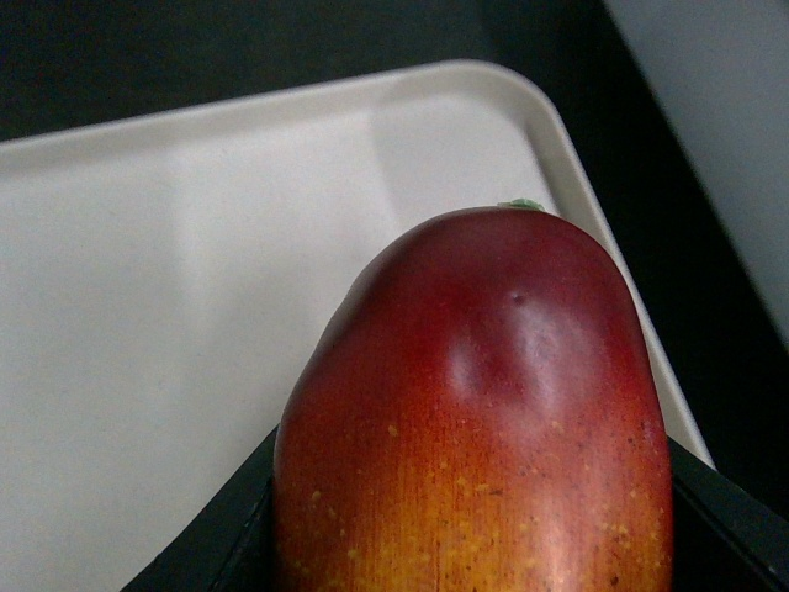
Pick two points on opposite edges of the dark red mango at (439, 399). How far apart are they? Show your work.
Physical size ≈ 5.5 cm
Edges: (290, 399), (657, 399)
Size in the image = 657 - 290 = 367 px
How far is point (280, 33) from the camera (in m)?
0.203
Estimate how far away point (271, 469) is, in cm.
7.8
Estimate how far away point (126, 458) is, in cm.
14.6
